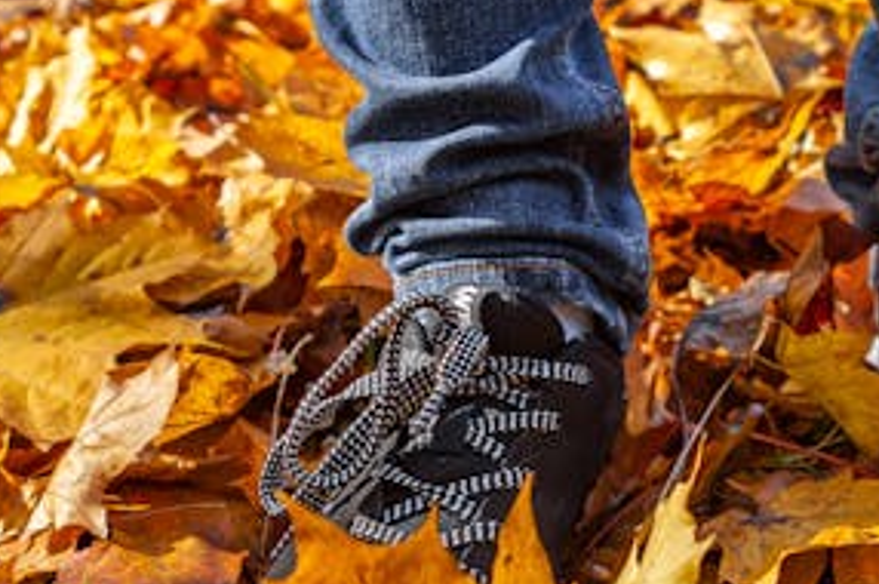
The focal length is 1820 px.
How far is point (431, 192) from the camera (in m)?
0.687
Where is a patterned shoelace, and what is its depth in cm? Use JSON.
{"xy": [410, 419], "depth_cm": 65.7}
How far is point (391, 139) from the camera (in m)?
0.700
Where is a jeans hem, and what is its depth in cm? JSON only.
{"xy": [524, 284], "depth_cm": 68.9}
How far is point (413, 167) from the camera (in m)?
0.686
